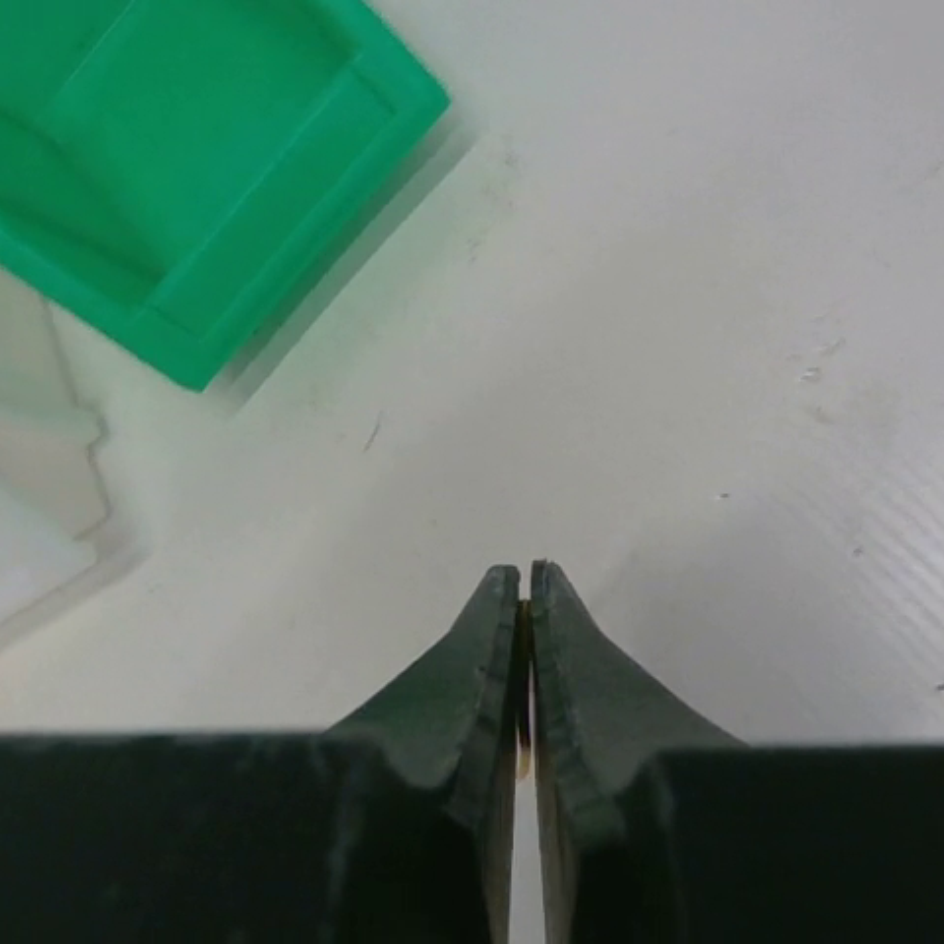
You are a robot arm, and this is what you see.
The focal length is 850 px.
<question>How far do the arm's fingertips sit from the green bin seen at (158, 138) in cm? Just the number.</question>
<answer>26.2</answer>
